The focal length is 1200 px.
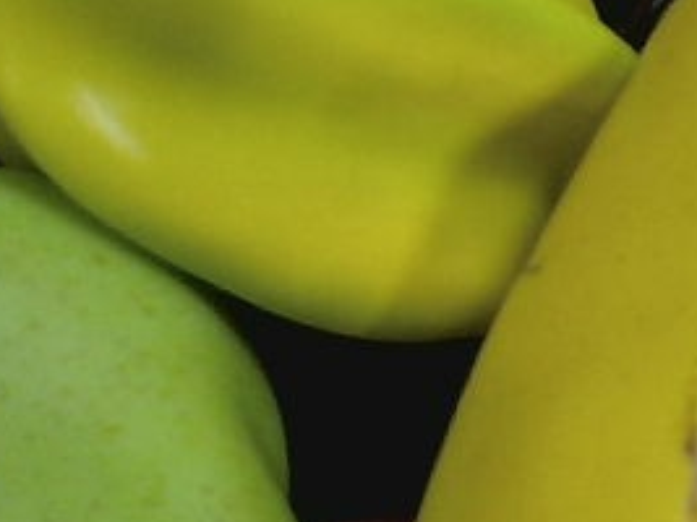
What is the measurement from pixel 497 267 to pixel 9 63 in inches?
2.58

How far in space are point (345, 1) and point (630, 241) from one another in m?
0.044

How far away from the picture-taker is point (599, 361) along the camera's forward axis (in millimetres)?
125

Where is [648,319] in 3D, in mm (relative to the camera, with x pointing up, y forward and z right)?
(-6, 126, 32)

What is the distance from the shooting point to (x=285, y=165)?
0.484 feet

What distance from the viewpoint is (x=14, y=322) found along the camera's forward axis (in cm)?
13.5

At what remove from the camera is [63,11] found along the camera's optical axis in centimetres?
14.0

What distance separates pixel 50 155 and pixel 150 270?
0.68 inches

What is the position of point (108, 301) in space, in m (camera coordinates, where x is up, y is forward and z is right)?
(-0.005, 0.140, -0.027)

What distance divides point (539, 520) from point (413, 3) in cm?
6.4

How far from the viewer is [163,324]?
14.1cm

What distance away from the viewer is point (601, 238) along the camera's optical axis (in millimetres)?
135

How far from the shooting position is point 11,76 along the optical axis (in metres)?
0.140

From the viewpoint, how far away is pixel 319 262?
0.495ft

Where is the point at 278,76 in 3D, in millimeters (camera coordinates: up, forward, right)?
(22, 146, -8)

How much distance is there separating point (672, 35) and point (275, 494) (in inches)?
3.03

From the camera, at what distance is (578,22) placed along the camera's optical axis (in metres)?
0.158

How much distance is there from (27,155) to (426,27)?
5.1 cm
